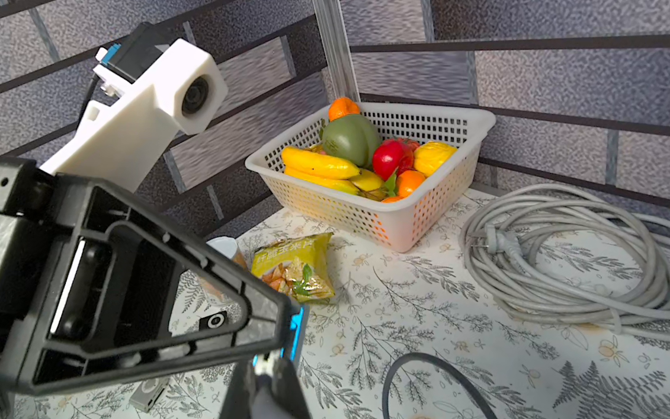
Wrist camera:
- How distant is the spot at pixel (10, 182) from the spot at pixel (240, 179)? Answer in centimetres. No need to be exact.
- approximately 65 cm
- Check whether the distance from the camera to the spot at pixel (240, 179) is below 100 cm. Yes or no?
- yes
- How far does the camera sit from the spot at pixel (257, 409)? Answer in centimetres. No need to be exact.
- approximately 8 cm
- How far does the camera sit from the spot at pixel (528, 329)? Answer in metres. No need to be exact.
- approximately 0.48 m
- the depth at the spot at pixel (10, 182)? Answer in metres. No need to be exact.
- approximately 0.12 m
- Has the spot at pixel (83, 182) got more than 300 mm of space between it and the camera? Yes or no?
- no
